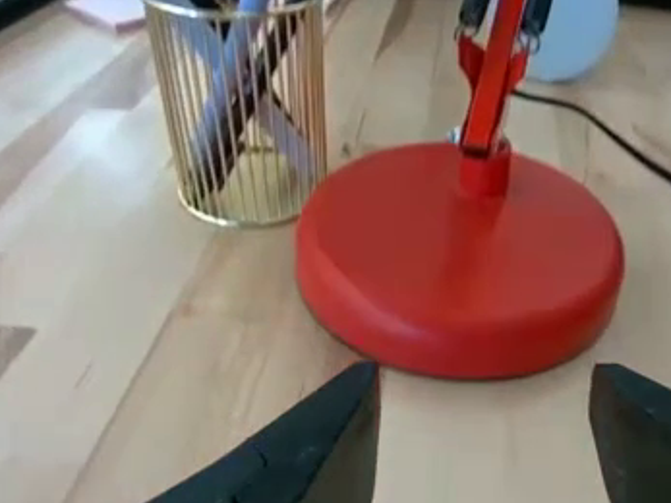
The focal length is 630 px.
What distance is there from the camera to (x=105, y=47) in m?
0.51

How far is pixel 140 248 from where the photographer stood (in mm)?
311

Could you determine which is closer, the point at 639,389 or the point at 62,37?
the point at 639,389

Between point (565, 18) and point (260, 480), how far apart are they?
450 mm

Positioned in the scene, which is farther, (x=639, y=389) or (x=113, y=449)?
(x=113, y=449)

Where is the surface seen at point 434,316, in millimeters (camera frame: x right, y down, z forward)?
(37, 24, 233)

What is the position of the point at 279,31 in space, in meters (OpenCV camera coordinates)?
(-0.022, -0.093, 0.277)

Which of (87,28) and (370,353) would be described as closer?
(370,353)

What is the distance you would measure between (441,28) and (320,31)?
292 mm

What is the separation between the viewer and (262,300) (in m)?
0.28

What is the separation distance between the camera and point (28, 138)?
1.300 feet

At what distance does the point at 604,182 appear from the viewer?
352mm

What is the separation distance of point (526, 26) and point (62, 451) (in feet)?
0.74

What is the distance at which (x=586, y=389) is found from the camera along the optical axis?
0.23m

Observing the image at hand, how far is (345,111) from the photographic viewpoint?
42.2 cm

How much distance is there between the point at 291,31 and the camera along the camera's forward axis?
28.0cm

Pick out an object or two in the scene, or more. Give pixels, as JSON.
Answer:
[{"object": "gold wire pen cup", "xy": [236, 111]}]

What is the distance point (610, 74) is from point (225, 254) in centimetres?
35.2
